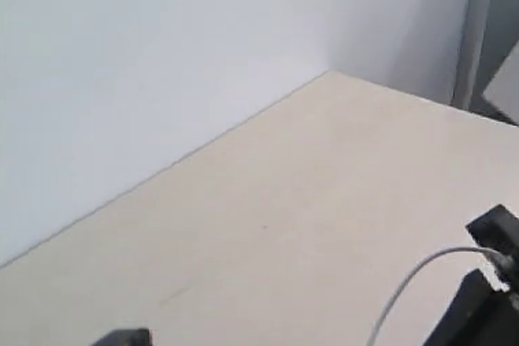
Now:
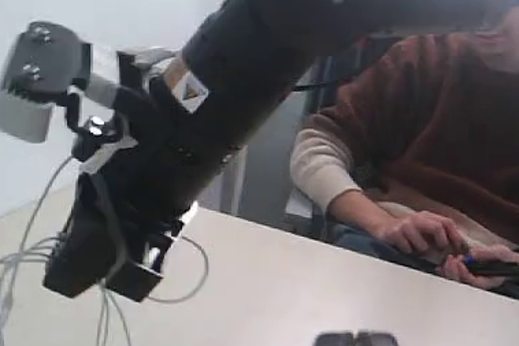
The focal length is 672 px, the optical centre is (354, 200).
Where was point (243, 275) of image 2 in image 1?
[496, 190]
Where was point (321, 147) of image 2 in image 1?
out of view
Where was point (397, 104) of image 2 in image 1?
out of view
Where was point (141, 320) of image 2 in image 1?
[388, 245]
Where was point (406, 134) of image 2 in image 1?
out of view
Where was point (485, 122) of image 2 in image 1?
out of view
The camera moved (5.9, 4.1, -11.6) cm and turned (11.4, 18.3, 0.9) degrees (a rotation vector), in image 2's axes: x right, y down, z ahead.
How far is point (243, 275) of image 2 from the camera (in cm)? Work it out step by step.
In image 1: (496, 190)
Lens distortion: small
Without the rotation = (496, 190) rotated by (-11.4, -18.3, -0.9) degrees = (280, 325)
Parallax in y = 325 - 275 = 50 px
Pixels from centre = 325 - 200 = 125 px
Depth = (focal length × move down - pixels from centre × move ahead) / parallax = (672 × 4.1 - 125 × (-11.6)) / 50 = (2755.2 - (-1450)) / 50 = 4205.2 / 50 = 84.1 cm
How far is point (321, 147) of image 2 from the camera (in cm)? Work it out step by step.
In image 1: out of view, so can't triangulate
Depth by eye ≈ 131.7 cm
